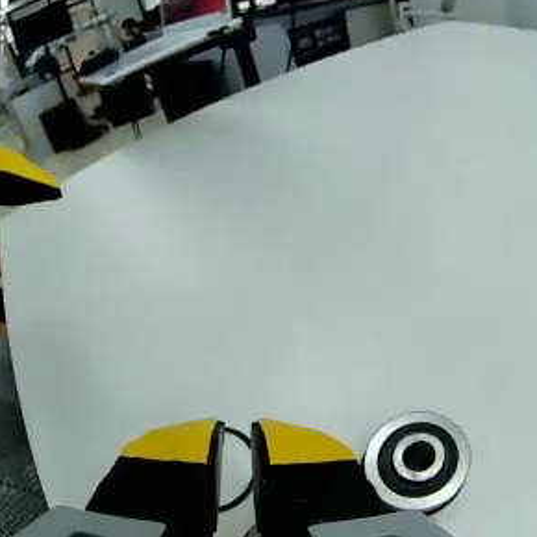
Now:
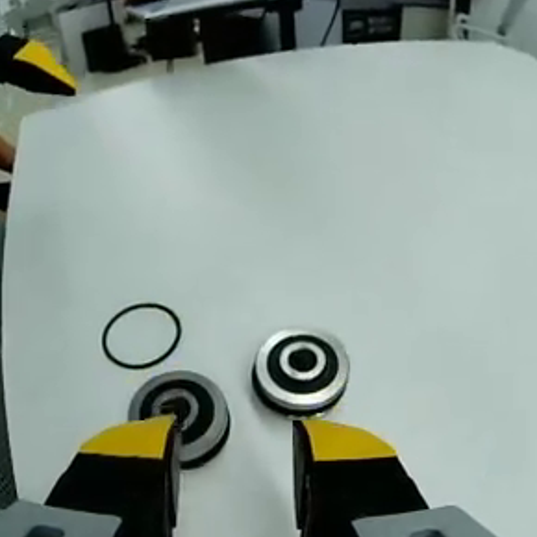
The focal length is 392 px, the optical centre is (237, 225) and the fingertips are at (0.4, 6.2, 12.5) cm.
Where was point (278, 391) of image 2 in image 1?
[392, 494]
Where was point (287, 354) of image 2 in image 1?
[401, 450]
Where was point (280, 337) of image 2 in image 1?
[389, 430]
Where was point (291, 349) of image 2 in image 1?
[405, 443]
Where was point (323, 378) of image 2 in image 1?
[441, 476]
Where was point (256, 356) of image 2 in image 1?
[364, 453]
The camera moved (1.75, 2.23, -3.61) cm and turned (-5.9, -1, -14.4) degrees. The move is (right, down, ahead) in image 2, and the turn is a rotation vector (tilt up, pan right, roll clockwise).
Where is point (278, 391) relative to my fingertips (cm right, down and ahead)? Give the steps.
Match in image 1: (392, 494)
Lens distortion: too large to triangulate
Depth by eye ≈ 15.3 cm
Right of the camera ≈ 1.7 cm
Down from the camera ≈ 7.0 cm
Offset = (right, down, depth) − fingertips = (1.7, 7.0, 15.3) − (0.4, 6.2, 12.5) = (1.3, 0.8, 2.8) cm
Between the fingers? no
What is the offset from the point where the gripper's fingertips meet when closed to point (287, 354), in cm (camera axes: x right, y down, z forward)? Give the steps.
Match in image 1: (401, 450)
Lens distortion: too large to triangulate
Depth by eye ≈ 16.4 cm
Right of the camera ≈ 2.2 cm
Down from the camera ≈ 5.7 cm
Offset = (right, down, depth) − fingertips = (2.2, 5.7, 16.4) − (0.4, 6.2, 12.5) = (1.8, -0.5, 3.9) cm
Between the fingers? no
